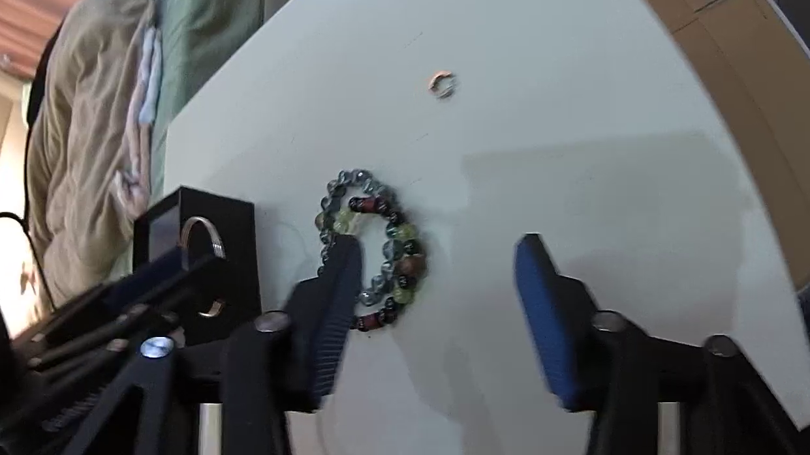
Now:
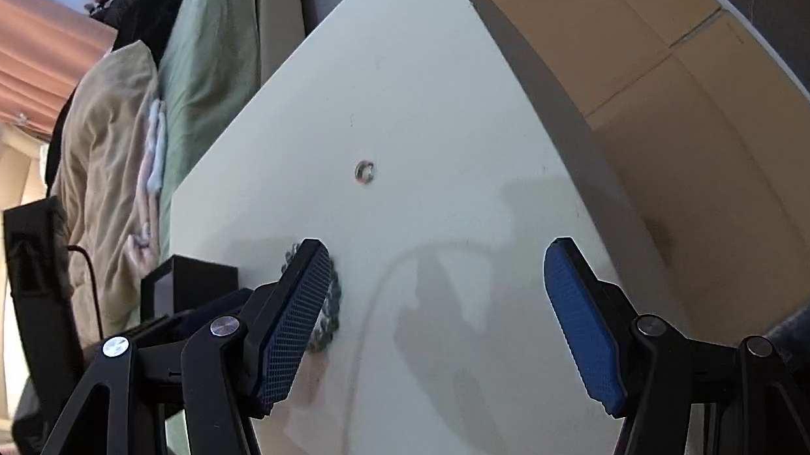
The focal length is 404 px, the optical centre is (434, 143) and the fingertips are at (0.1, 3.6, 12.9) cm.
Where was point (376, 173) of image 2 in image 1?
[457, 87]
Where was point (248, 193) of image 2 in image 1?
[270, 117]
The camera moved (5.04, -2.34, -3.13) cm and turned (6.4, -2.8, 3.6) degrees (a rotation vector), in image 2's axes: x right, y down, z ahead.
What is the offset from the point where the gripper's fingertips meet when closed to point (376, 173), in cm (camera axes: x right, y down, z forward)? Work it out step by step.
Same point in image 1: (457, 87)
Lens distortion: small
Corrected for the turn = (457, 87) rotated by (-6.4, 2.8, -3.6) degrees = (474, 130)
Parallax in x = 474 - 376 = 98 px
Pixels from centre = 474 - 434 = 40 px
Depth = (focal length × move right - pixels from centre × move ahead) / parallax = (404 × 5.04 - 40 × (-3.13)) / 98 = (2036.16 - (-125.2)) / 98 = 2161.36 / 98 = 22.1 cm
Right of the camera = (x - centre x) × depth / focal length = (376 - 434) × 22.1 / 404 = -3.2 cm
Down from the camera = (y - centre y) × depth / focal length = (173 - 143) × 22.1 / 404 = 1.6 cm
From the fingertips = (right, down, depth) - fingertips = (-3.2, 1.6, 22.1) - (0.1, 3.6, 12.9) = (-3.3, -2.0, 9.2) cm
If I closed now, would that point be between the fingertips? no
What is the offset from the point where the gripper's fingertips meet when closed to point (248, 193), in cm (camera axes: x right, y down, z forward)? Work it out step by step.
Same point in image 1: (270, 117)
Lens distortion: too large to triangulate
Depth ≈ 31.3 cm
Right of the camera ≈ -15.7 cm
Down from the camera ≈ 4.2 cm
From the fingertips = (right, down, depth) - fingertips = (-15.7, 4.2, 31.3) - (0.1, 3.6, 12.9) = (-15.8, 0.6, 18.4) cm
If I closed now, would that point be between the fingertips? no
